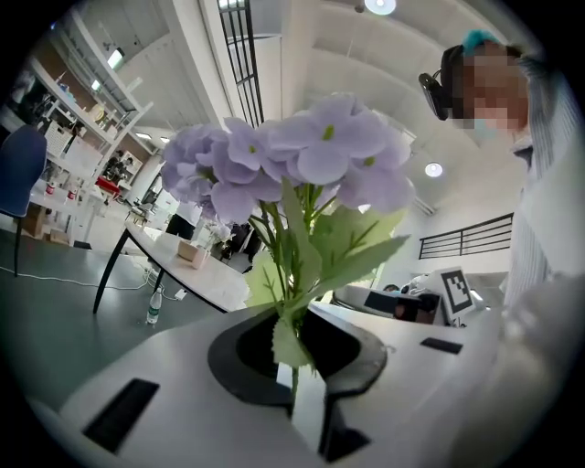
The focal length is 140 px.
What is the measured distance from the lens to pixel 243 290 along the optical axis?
31.59 inches

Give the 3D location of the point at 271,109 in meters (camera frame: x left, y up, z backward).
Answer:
(0.627, 3.757, -3.321)

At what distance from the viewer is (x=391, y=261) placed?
13.229 feet

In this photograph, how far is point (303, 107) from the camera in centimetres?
386.6

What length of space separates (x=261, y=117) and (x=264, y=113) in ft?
1.49

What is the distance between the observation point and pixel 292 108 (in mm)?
3776

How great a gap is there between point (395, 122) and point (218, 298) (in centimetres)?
488.3

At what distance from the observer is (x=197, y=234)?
3.48 meters

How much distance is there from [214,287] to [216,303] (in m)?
0.16

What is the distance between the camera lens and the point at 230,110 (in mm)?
1796

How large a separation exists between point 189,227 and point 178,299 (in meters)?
1.07

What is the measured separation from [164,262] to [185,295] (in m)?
1.43

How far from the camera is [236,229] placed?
325.0 centimetres

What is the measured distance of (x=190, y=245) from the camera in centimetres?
78.1

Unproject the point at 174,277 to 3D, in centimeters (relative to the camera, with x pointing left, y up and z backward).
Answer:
(52.4, -19.5, -48.7)

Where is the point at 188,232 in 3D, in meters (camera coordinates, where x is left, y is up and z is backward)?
(1.609, 0.014, -1.851)

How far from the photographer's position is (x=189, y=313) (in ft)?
4.18
